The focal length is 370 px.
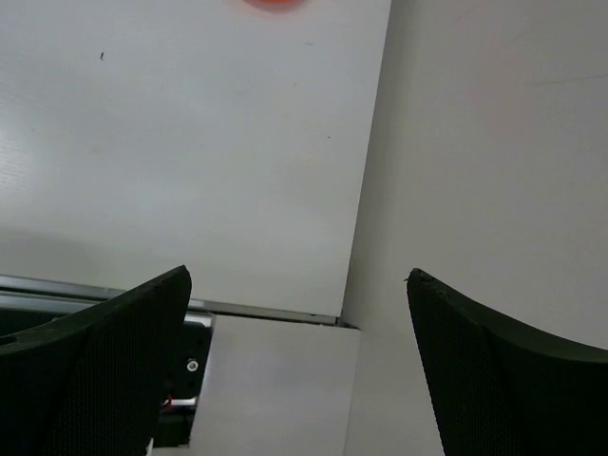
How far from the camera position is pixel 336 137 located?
1.516 ft

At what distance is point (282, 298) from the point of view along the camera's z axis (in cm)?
42.7

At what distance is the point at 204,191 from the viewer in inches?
15.01

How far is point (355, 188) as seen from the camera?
0.477 m

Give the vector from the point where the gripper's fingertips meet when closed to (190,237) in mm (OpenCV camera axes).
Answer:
(-117, -6, 225)

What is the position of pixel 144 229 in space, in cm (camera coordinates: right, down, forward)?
(-15.9, 0.4, 35.3)

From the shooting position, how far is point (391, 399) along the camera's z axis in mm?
418

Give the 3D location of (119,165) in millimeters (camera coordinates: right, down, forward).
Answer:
(-178, -55, 341)

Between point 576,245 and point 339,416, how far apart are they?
1.083 feet

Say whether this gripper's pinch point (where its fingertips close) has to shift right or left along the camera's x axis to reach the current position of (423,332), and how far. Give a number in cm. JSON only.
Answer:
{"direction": "right", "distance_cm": 4.3}

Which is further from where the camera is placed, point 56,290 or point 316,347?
point 316,347

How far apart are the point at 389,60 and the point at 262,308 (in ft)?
1.210

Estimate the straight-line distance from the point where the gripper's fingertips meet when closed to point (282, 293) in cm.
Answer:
28.5

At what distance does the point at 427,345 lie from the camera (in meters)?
0.119

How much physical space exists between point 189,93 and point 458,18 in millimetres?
325

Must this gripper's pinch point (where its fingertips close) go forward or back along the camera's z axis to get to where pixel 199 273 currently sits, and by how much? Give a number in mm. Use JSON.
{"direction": "forward", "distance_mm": 230}

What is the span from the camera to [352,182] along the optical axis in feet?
1.557

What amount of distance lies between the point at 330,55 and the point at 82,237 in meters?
0.339

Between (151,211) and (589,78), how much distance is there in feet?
1.310

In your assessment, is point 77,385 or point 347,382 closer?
point 77,385

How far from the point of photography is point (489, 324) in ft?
0.286

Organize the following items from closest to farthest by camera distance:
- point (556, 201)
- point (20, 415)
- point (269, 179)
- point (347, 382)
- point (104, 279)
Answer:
point (20, 415) → point (556, 201) → point (104, 279) → point (269, 179) → point (347, 382)

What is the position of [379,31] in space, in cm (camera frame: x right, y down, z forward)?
(9.0, -25.9, 49.5)

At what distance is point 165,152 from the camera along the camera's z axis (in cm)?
36.2

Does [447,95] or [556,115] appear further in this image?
[447,95]

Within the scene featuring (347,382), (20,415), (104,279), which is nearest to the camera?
(20,415)

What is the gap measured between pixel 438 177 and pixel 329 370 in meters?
0.262
